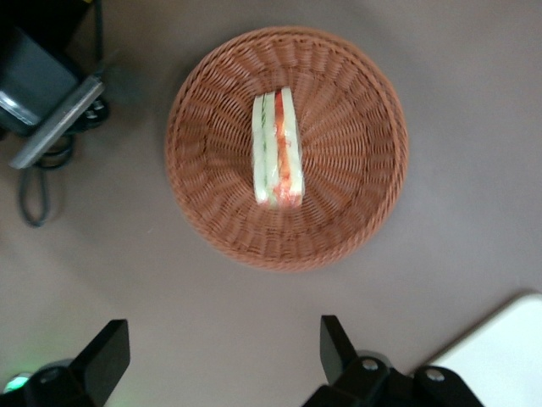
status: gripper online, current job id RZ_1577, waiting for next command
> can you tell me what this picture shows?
it's a view from above of a wrapped sandwich in a round wicker basket, with black gripper fingers at the bottom edge and some dark equipment with a cable at the upper left.
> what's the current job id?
the current job id is RZ_1577.
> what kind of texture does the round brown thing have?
it has a woven, wicker-style texture.
> Say the depth of the sandwich @ (279, 149). Tell me briefly.
Maybe 14.5 inches.
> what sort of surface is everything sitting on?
it's all on a plain, smooth greyish surface.
